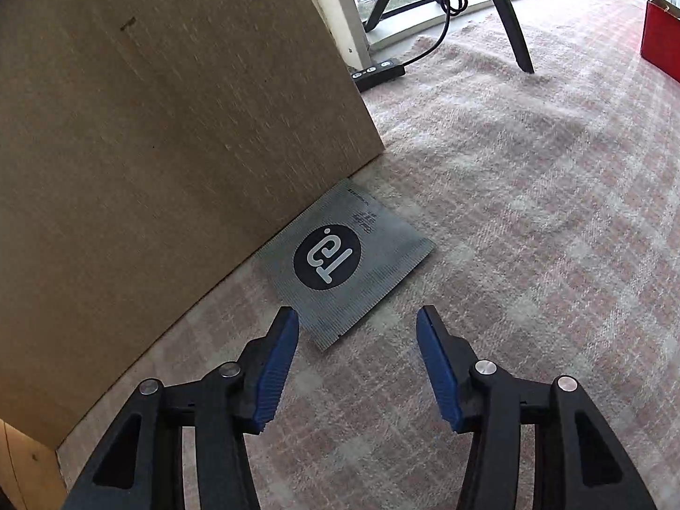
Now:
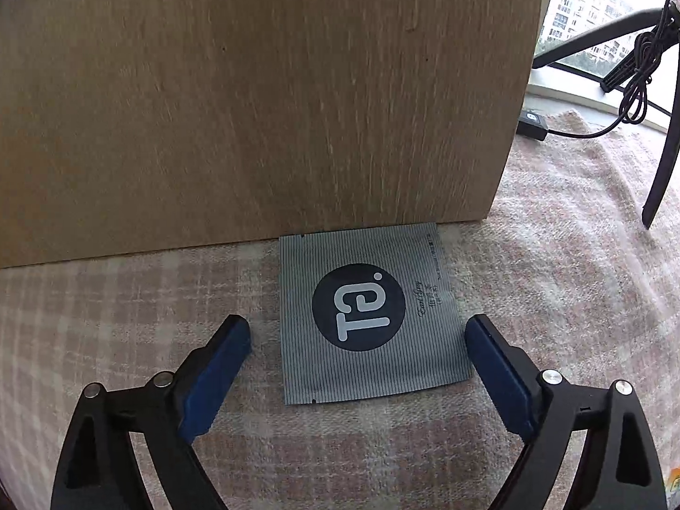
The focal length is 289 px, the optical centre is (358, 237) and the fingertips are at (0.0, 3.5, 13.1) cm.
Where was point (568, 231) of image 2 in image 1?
[455, 117]
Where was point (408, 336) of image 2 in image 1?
[370, 249]
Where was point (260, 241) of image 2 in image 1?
[247, 259]
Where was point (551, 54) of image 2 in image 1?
[376, 9]
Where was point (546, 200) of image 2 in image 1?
[427, 109]
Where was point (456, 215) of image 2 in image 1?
[358, 162]
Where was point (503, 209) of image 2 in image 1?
[396, 136]
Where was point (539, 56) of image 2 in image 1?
[370, 17]
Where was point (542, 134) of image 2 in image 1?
[400, 69]
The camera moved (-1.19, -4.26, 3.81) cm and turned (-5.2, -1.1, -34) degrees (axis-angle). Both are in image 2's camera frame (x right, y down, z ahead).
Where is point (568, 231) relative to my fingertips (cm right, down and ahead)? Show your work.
Same point in image 1: (455, 117)
Lens distortion: large, but it has little effect on this depth
Corrected for the turn = (455, 117) rotated by (5.2, 1.1, 34) degrees = (525, 166)
Shift in y = 166 - 231 = -65 px
Pixels from centre = 166 - 237 = -71 px
Depth = (focal length * move down - pixels from centre * move ahead) / shift = (289 * (-4.26) - (-71) * 3.81) / (-65) = (-1231.14 - (-270.51)) / (-65) = -960.63 / (-65) = 14.8 cm
Right of the camera ~ 13.3 cm
Down from the camera ~ -0.4 cm
Offset = (right, down, depth) - fingertips = (13.3, -0.4, 14.8) - (0.0, 3.5, 13.1) = (13.3, -3.9, 1.7) cm
Between the fingers? no
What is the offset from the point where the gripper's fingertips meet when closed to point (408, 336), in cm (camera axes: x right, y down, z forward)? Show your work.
Same point in image 1: (370, 249)
Lens distortion: small
Corrected for the turn = (370, 249) rotated by (5.2, 1.1, 34) degrees = (374, 231)
Shift in y = 231 - 336 = -105 px
Pixels from centre = 231 - 237 = -6 px
Depth = (focal length * move down - pixels from centre * move ahead) / shift = (289 * (-4.26) - (-6) * 3.81) / (-105) = (-1231.14 - (-22.86)) / (-105) = -1208.28 / (-105) = 11.5 cm
Right of the camera ~ 2.1 cm
Down from the camera ~ 4.1 cm
Offset = (right, down, depth) - fingertips = (2.1, 4.1, 11.5) - (0.0, 3.5, 13.1) = (2.1, 0.6, -1.6) cm
Between the fingers? maybe
